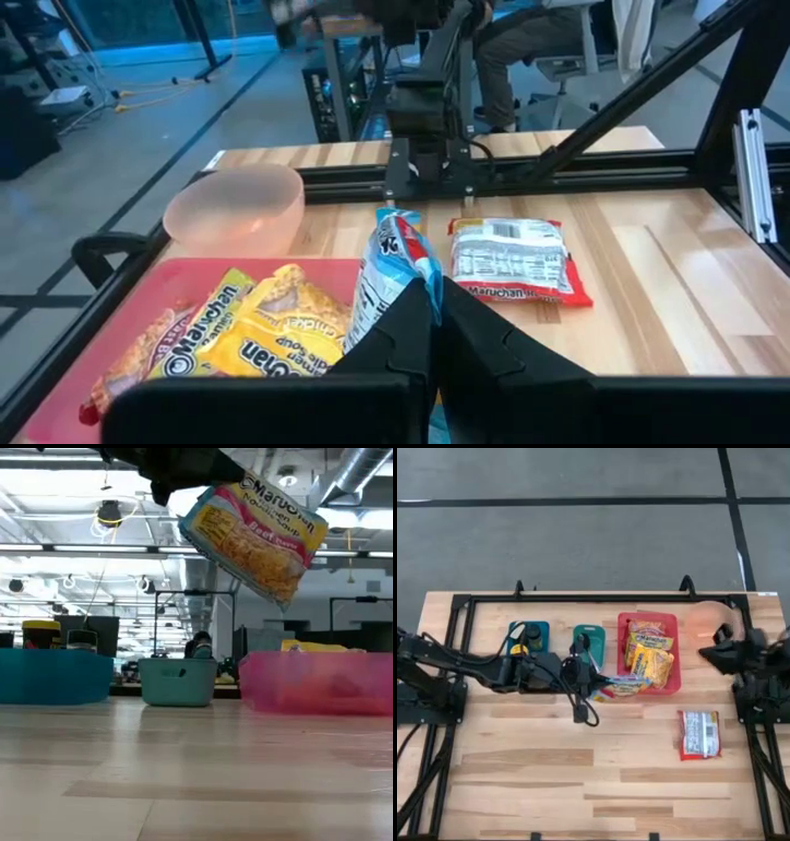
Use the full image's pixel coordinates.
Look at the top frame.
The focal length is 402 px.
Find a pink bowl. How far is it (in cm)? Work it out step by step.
Position in the image: (236, 208)
Edge pixels: (165, 211), (304, 211)
Size in the image = 304 - 165 = 139 px
Actual size ≈ 16.9 cm
Distance = focal length · actual size / size in the image = 402 · 16.9 / 139 = 48.9 cm
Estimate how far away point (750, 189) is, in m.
0.449
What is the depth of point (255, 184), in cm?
54.5
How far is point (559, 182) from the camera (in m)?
0.537
